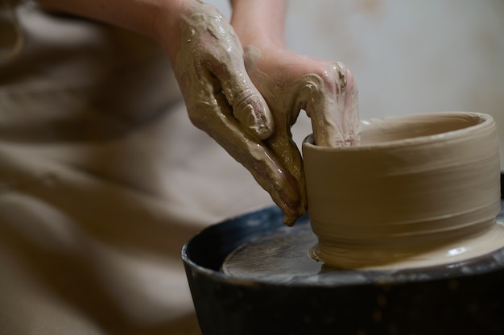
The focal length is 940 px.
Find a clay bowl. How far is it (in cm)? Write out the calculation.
Location: (407, 192)
Opposite edges: (309, 213), (499, 171)
Size in pixels = √((499 − 309)² + (213 − 171)²) = 195 px
Actual size ≈ 14.0 cm
Distance from the camera = focal length × actual size ÷ size in pixels = 940 × 14.0 ÷ 195 = 67.5 cm
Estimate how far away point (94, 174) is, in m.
0.986
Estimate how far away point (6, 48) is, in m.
0.983
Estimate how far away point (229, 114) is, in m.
0.759
